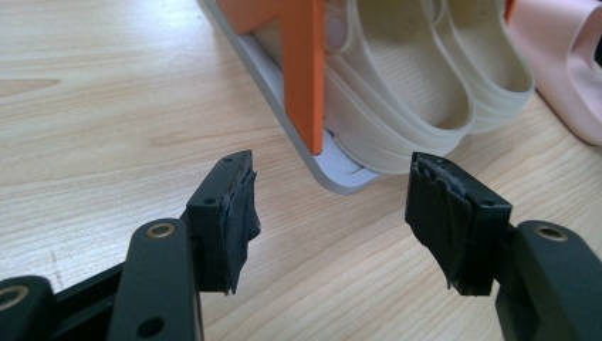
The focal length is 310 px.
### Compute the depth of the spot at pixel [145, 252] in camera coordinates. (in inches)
2.5 inches

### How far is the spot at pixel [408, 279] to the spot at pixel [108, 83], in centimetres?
22.4 centimetres

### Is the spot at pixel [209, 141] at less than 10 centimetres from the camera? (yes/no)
No

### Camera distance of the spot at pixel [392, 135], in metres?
0.181 metres

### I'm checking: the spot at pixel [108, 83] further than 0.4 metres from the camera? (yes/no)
No

